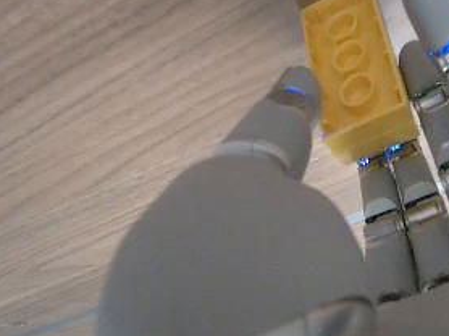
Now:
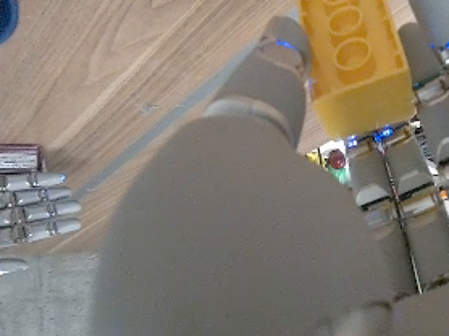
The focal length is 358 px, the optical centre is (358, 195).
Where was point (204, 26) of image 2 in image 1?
[97, 280]
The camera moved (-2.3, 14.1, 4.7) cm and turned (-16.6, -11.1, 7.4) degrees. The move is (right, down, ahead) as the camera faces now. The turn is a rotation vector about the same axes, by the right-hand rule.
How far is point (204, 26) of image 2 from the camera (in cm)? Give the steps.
Match in image 1: (97, 280)
Lens distortion: small, but non-square pixels can throw off triangulation
Depth by eye ~ 33.7 cm
